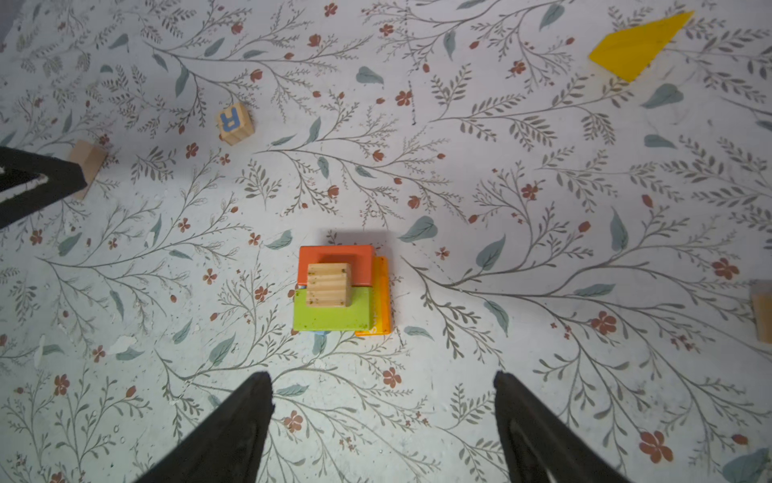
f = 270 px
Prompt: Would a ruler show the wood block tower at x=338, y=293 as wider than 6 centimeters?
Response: no

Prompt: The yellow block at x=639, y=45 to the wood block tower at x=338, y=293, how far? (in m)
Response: 0.292 meters

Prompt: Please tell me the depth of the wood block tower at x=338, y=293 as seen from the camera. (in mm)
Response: 192 millimeters

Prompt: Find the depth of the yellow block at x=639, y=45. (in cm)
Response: 20.9 centimeters

